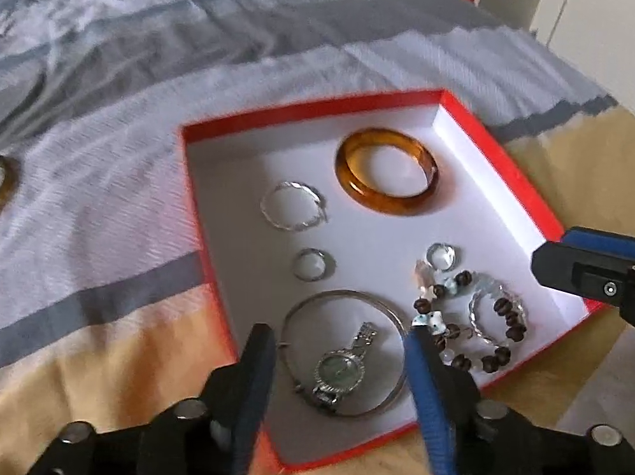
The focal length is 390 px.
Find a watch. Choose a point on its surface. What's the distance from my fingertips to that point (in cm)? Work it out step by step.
Where the fingertips would meet: at (340, 336), depth ≈ 13.1 cm
Watch: at (340, 367), depth ≈ 18.0 cm
Forward = object depth - fingertip depth = 18.0 - 13.1 = 4.9 cm
Right of the fingertips ≈ 0.0 cm
Down from the fingertips ≈ 2.9 cm
Distance = √(forward² + right² + down²) = √(4.9² + 0.0² + 2.9²) = 5.7 cm
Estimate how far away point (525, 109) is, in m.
0.36
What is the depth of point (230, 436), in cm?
6.9
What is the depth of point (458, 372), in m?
0.09
